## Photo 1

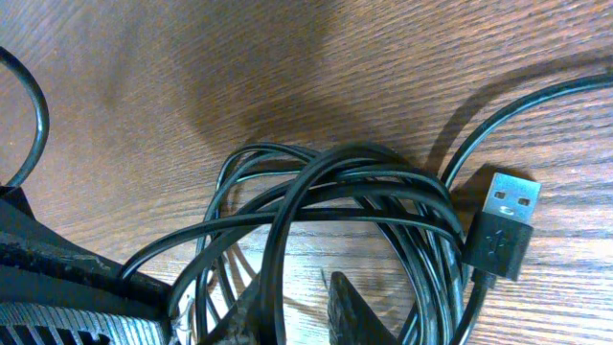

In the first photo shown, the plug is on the right.
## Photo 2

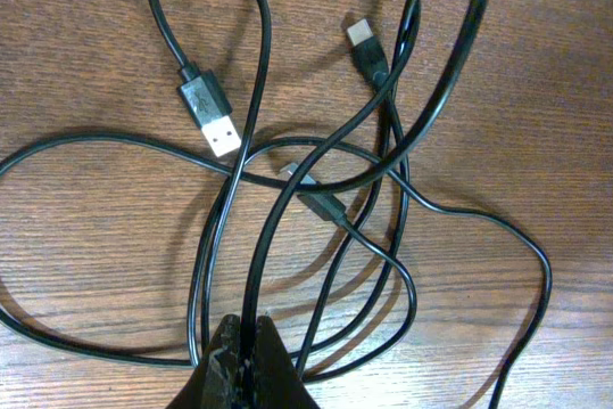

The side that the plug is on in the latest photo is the left.
